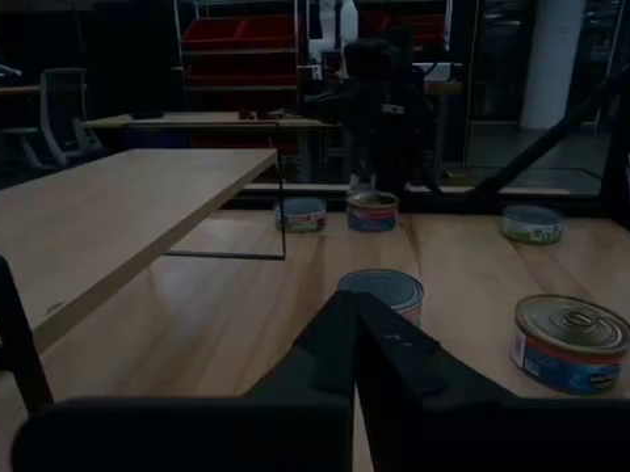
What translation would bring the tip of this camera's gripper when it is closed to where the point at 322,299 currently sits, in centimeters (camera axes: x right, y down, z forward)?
(-0.3, 5.1, 36.3)

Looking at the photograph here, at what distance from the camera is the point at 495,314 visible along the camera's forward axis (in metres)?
0.439

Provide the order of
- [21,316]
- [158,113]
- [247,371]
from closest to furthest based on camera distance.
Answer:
[21,316], [247,371], [158,113]

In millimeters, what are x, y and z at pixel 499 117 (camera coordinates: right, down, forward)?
(1972, -1270, 4509)

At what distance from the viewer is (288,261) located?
56.8 cm

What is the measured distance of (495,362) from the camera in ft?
1.202

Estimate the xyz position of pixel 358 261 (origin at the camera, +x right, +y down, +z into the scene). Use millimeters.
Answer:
(58, 34, 564)

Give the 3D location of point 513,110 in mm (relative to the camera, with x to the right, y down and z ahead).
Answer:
(2112, -1331, 4472)

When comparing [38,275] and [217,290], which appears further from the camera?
[217,290]

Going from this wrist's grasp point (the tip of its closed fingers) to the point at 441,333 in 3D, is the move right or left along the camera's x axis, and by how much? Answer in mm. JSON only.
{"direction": "right", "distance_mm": 111}

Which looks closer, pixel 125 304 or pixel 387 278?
pixel 387 278

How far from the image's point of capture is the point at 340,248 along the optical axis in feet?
1.997

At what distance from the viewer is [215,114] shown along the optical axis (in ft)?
10.737

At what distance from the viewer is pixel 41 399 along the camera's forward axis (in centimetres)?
16.7

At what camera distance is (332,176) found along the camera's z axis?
11.076 ft

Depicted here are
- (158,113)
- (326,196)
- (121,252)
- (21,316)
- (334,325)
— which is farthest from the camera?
(158,113)

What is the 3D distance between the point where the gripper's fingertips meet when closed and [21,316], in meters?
0.130

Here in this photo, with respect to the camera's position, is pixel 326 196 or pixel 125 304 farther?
pixel 326 196

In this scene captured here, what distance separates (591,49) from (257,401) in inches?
212.19

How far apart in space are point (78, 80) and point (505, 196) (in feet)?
11.319

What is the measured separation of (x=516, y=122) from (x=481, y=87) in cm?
54.3

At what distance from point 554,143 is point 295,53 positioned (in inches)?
124.74

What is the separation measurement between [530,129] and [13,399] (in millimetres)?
5027

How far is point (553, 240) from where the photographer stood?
1.984 ft

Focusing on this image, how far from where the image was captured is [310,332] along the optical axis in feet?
0.264

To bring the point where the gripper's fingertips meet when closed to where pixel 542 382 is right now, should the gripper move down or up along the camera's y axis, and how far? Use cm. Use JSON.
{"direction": "down", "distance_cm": 9.8}

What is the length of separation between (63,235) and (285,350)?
0.208 m
